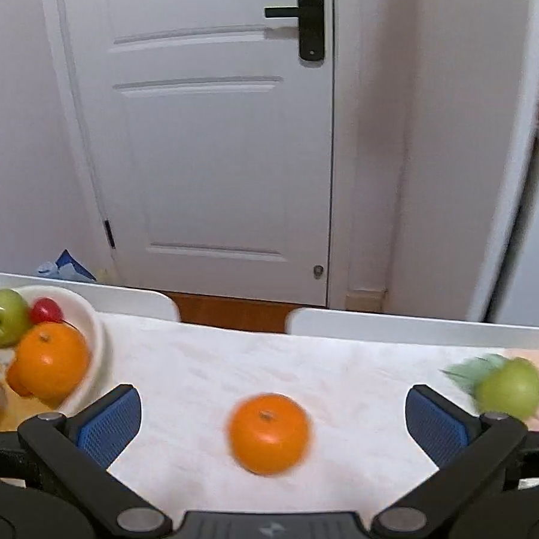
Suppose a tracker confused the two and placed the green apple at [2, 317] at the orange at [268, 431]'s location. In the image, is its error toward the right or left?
right

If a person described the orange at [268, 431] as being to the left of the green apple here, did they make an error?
yes

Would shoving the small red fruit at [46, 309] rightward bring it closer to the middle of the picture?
yes

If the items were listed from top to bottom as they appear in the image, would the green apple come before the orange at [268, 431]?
yes

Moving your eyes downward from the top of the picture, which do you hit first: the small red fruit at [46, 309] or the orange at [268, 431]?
the small red fruit

